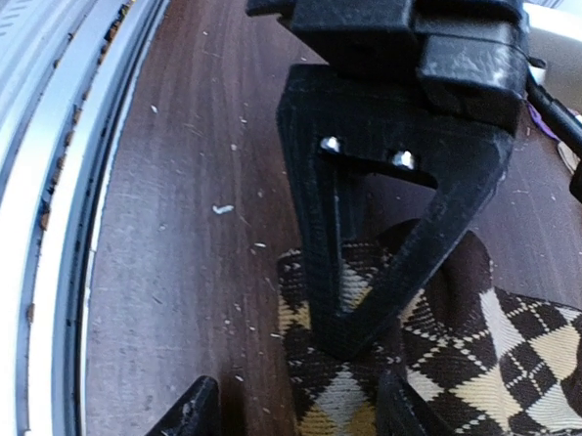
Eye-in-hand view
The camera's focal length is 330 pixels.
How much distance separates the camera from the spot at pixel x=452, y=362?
10.8 centimetres.
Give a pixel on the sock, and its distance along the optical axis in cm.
x=485, y=345, 10.8 centimetres
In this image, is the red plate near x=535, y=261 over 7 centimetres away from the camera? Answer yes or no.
No red plate visible.
